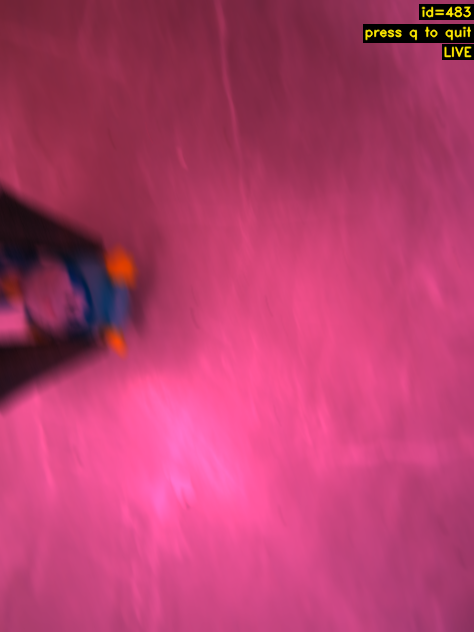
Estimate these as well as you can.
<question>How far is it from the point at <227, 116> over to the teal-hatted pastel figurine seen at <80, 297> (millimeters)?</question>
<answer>89 millimetres</answer>
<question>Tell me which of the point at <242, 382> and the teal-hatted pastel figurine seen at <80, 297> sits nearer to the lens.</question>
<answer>The teal-hatted pastel figurine seen at <80, 297></answer>
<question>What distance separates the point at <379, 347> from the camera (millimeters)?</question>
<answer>99 millimetres</answer>
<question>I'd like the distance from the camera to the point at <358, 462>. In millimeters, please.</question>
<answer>101 millimetres</answer>
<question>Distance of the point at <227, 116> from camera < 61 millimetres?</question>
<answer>Nope</answer>
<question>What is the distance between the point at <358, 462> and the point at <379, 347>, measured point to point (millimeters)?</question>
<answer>42 millimetres</answer>
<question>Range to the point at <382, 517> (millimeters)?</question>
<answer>100 millimetres</answer>
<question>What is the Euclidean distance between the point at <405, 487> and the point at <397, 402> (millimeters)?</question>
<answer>30 millimetres</answer>
